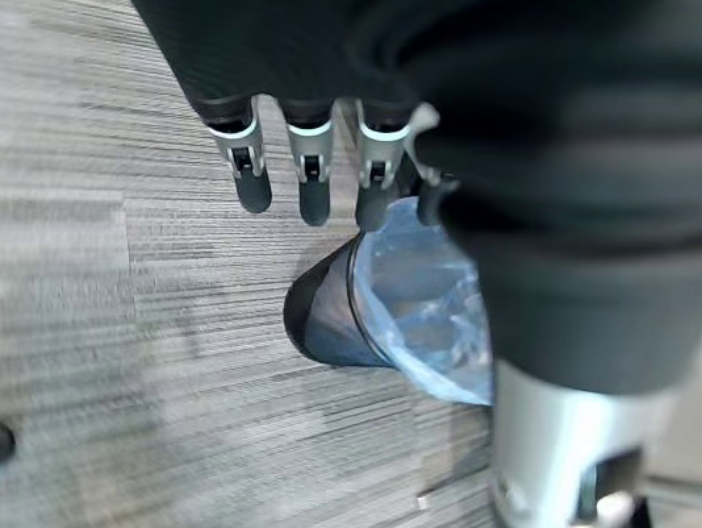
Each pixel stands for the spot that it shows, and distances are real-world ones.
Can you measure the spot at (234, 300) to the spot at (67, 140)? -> about 30.6 cm
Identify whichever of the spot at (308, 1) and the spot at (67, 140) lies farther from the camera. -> the spot at (67, 140)
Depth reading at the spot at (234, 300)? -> about 64.0 cm
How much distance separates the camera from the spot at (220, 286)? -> about 63.5 cm
